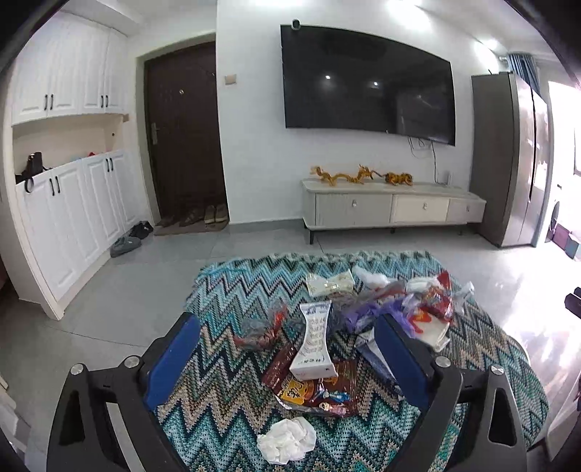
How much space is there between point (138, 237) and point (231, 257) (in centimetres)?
112.1

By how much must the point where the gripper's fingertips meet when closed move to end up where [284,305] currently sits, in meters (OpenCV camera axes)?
(-0.005, 0.059, 0.263)

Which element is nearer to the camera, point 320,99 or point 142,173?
point 320,99

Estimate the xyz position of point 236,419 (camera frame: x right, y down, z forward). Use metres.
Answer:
(-0.061, 0.201, 0.209)

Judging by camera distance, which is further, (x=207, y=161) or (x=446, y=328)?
(x=207, y=161)

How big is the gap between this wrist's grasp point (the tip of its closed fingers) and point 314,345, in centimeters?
15.5

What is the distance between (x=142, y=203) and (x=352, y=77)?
2285mm

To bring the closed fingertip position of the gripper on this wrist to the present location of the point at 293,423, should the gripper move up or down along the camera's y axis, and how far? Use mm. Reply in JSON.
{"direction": "down", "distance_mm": 151}

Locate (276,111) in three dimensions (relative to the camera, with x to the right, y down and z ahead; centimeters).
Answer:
(-7.4, -100.3, 135.4)

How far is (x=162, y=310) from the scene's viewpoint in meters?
1.047

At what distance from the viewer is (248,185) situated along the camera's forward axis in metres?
1.638

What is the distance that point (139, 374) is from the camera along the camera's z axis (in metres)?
0.061

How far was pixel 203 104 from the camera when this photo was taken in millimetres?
1750

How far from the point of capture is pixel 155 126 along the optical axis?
1.810m

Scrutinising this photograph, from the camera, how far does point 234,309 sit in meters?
0.383

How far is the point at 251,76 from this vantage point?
1216 mm

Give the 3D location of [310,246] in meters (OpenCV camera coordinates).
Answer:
(0.163, -0.046, 1.560)

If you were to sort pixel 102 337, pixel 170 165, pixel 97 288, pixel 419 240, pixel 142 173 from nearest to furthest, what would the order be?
pixel 102 337 < pixel 97 288 < pixel 419 240 < pixel 142 173 < pixel 170 165

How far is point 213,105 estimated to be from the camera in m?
1.761

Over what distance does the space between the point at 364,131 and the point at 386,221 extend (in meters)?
0.714

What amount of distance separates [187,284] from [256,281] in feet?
3.192

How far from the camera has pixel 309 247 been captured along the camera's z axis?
5.120 feet

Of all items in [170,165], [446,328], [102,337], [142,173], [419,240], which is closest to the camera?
[446,328]

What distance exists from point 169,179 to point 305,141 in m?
1.561

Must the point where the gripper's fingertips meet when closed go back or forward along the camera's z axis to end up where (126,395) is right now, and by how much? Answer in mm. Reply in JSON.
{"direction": "back", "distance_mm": 83}

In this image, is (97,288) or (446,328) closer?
(446,328)

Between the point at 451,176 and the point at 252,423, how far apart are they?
235.9 centimetres
